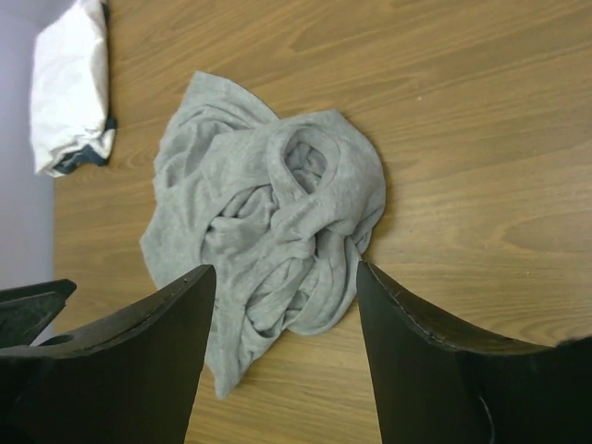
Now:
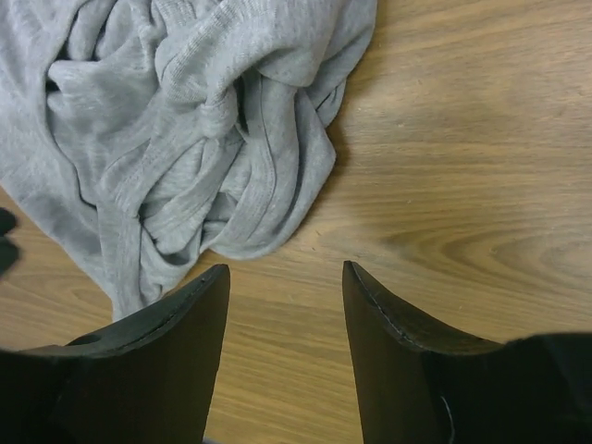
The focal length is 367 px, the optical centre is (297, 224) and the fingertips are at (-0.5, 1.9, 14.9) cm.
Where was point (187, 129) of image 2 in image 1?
[281, 253]
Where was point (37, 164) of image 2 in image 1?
[181, 271]
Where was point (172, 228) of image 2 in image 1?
[266, 312]
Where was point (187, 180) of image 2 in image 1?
[279, 283]
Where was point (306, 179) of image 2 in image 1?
[350, 283]
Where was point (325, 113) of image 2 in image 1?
[360, 247]
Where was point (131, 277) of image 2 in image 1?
[234, 346]
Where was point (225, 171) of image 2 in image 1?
[303, 278]
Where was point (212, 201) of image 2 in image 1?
[293, 296]
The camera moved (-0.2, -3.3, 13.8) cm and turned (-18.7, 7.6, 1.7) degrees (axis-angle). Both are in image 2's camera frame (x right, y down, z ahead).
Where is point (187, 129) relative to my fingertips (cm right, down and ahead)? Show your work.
Same point in image 1: (281, 253)
Lens distortion: small
With the camera's turn undone = (281, 253) rotated by (18.7, -7.6, -1.7) degrees = (229, 132)
Shift in x = 229 - 187 = 42 px
Pixels from centre = 229 - 297 = -68 px
Depth = (focal length × move right - pixels from centre × move ahead) / shift = (367 × (-0.2) - (-68) × 13.8) / 42 = (-73.4 - (-938.4)) / 42 = 865 / 42 = 20.6 cm
Right of the camera = (x - centre x) × depth / focal length = (187 - 297) × 20.6 / 367 = -6.2 cm
Down from the camera = (y - centre y) × depth / focal length = (129 - 224) × 20.6 / 367 = -5.3 cm
From the fingertips = (right, down, depth) - fingertips = (-6.2, -5.3, 20.6) - (-0.5, 1.9, 14.9) = (-5.7, -7.2, 5.7) cm
If I closed now, would that point be between the fingertips? no
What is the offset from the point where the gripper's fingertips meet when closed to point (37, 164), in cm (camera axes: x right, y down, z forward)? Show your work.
Same point in image 1: (181, 271)
Lens distortion: small
With the camera's turn undone = (181, 271) rotated by (18.7, -7.6, -1.7) degrees = (123, 154)
Shift in x = 123 - 37 = 86 px
Pixels from centre = 123 - 297 = -174 px
Depth = (focal length × move right - pixels from centre × move ahead) / shift = (367 × (-0.2) - (-174) × 13.8) / 86 = (-73.4 - (-2401.2)) / 86 = 2327.8 / 86 = 27.1 cm
Right of the camera ≈ -19.5 cm
Down from the camera ≈ -4.5 cm
From the fingertips = (right, down, depth) - fingertips = (-19.5, -4.5, 27.1) - (-0.5, 1.9, 14.9) = (-19.0, -6.4, 12.2) cm
If I closed now, would that point be between the fingertips? no
